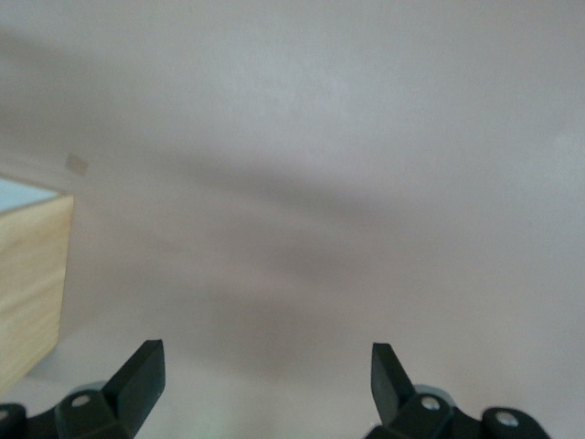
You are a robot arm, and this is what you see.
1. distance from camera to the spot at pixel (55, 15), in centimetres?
44.5
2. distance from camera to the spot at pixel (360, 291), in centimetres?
53.8
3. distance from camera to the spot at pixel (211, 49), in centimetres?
45.3
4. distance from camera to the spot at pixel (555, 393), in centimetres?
58.5
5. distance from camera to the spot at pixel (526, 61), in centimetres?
45.4
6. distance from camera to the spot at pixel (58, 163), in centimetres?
49.2
